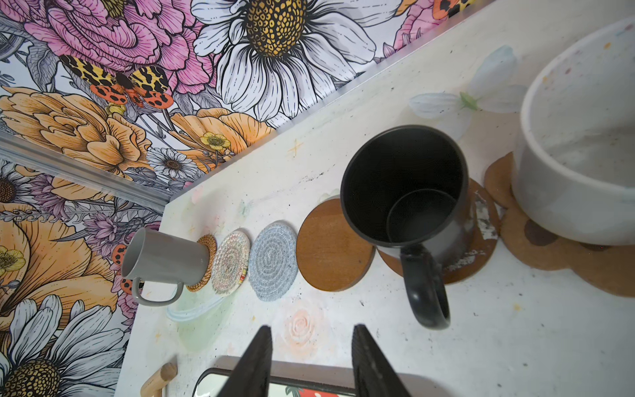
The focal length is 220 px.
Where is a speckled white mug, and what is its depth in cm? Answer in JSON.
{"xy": [574, 153], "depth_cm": 16.6}
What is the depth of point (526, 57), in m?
0.223
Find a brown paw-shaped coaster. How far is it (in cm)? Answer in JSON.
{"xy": [545, 258], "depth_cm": 16.7}
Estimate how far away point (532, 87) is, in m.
0.122
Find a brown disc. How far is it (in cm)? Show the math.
Position in the image: (333, 254)
Endpoints: (306, 218), (354, 284)
Span in pixels = √((354 − 306)² + (284 − 218)²) = 82 px
Actual span ≈ 10.6 cm
Distance from the camera = focal length × actual span / span in pixels = 220 × 10.6 / 82 = 28.4 cm
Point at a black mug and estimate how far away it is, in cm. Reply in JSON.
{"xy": [406, 205], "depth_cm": 22.7}
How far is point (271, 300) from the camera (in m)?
0.314
